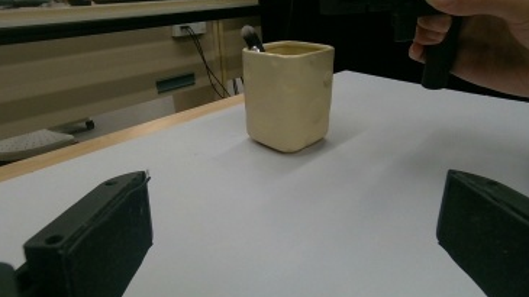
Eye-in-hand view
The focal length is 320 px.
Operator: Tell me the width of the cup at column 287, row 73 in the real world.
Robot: 9.6 centimetres, roughly.
